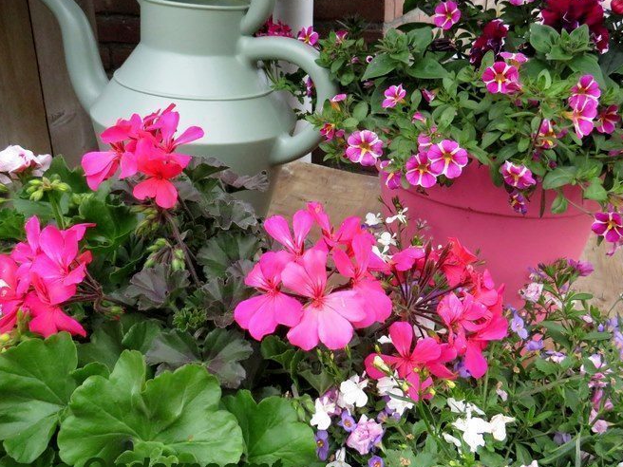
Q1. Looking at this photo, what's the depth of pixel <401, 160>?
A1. 819 mm

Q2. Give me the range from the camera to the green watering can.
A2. 933 mm

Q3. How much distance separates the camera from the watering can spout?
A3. 993 mm

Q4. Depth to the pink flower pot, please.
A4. 869 mm

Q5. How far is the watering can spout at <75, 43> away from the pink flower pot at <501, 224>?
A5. 552 mm

